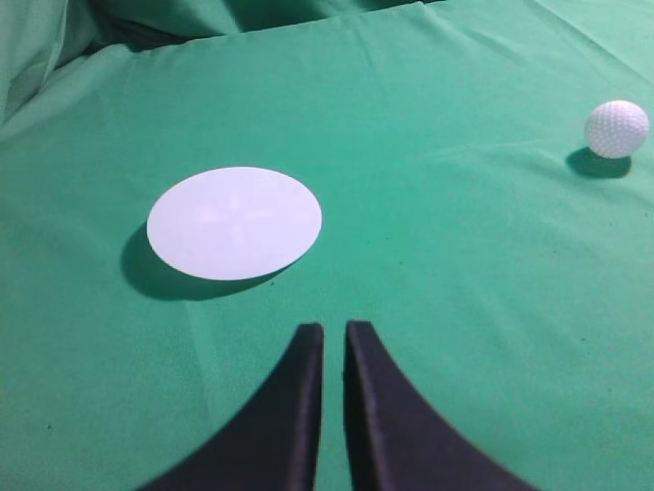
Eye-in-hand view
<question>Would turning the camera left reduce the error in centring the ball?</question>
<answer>No.</answer>
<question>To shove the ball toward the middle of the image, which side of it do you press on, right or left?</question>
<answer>Right.</answer>
